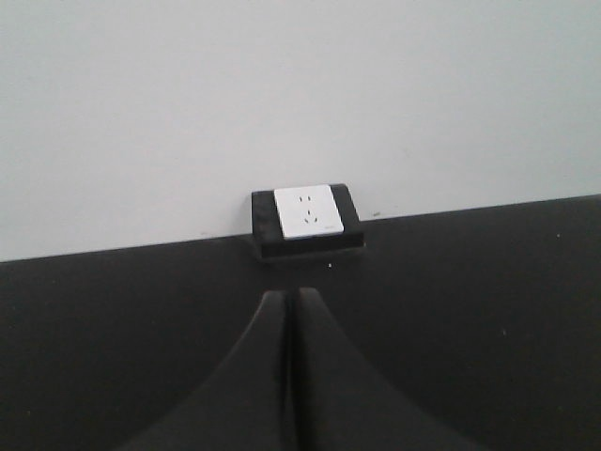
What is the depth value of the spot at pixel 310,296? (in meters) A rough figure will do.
Looks like 0.12 meters.
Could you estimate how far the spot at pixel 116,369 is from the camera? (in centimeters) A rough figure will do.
Approximately 43 centimeters.
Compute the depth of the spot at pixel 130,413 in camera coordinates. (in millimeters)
That's 382 millimeters.
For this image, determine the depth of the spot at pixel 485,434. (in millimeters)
The camera is 353 millimeters from the spot at pixel 485,434.
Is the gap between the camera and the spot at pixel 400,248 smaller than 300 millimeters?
no
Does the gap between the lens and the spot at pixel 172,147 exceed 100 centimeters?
no
